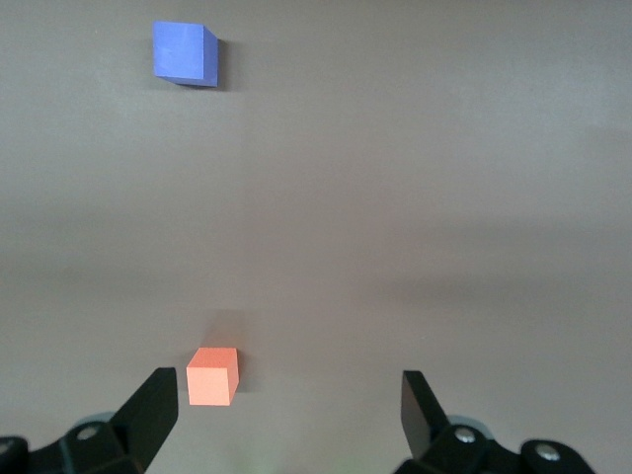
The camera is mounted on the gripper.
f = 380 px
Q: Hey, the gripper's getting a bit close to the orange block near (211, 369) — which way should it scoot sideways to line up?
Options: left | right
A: left
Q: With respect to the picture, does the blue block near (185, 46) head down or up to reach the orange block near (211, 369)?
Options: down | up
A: down
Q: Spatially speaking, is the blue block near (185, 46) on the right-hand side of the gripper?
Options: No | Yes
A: No
